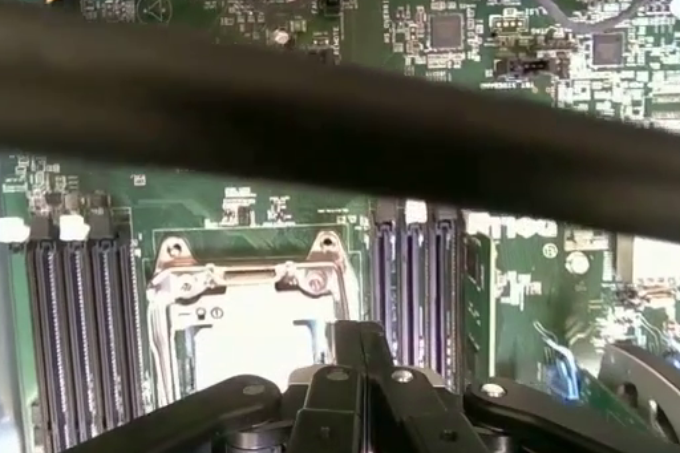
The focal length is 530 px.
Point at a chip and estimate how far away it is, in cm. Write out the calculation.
Pixel: (445, 25)
Opposite edges: (446, 15), (446, 48)
Size in pixels = 48 - 15 = 33 px
Actual size ~ 1.1 cm
Depth = focal length * actual size / size in pixels = 530 * 1.1 / 33 = 17.7 cm
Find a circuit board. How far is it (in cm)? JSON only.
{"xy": [549, 290], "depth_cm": 19.5}
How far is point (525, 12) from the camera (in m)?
0.18
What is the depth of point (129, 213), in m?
0.19
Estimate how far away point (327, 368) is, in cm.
11.8
